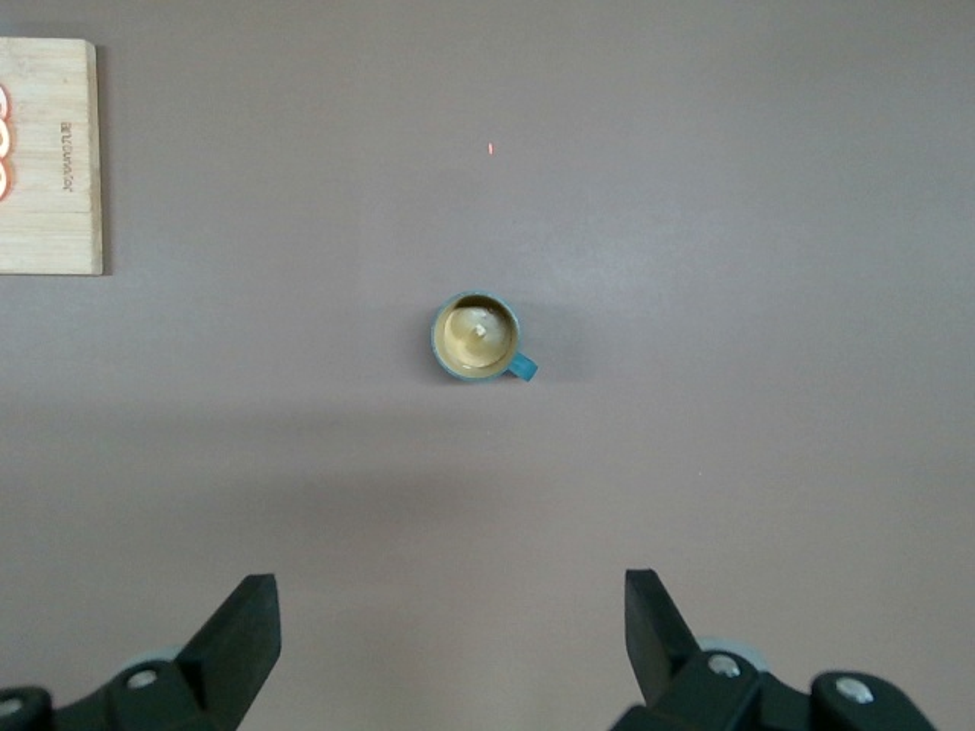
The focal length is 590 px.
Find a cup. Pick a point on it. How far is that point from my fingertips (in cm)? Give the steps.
Where the fingertips would meet: at (452, 582), depth ≈ 16.4 cm
Cup: at (476, 334), depth ≈ 63.3 cm
Forward = object depth − fingertip depth = 63.3 − 16.4 = 46.9 cm
Right of the fingertips ≈ -0.6 cm
Down from the fingertips ≈ -9.6 cm
Total distance = √(forward² + right² + down²) = √(46.9² + (-0.6)² + (-9.6)²) = 47.9 cm
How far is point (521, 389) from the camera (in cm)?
63.9
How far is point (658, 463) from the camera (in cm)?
64.3
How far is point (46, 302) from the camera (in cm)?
63.8
